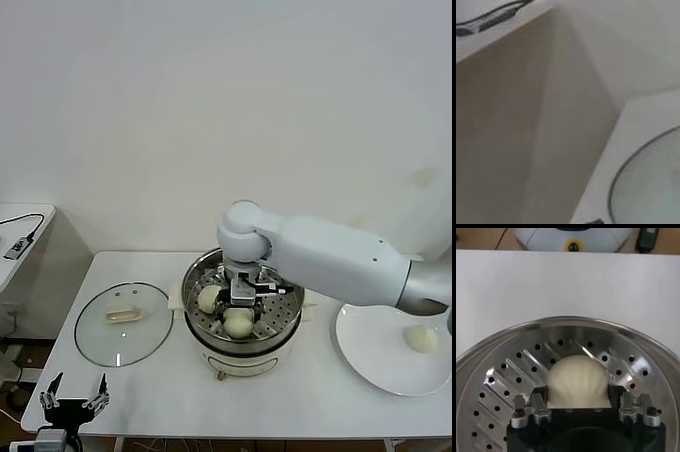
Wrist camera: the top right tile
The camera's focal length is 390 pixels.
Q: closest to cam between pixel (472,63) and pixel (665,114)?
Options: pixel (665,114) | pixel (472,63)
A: pixel (665,114)
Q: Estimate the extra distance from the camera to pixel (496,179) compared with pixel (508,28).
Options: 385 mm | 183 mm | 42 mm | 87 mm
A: 385 mm
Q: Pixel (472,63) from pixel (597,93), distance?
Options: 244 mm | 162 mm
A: 244 mm
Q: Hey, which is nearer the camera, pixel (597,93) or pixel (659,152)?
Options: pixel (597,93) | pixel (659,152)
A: pixel (659,152)
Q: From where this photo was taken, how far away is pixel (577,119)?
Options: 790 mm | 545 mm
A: 790 mm
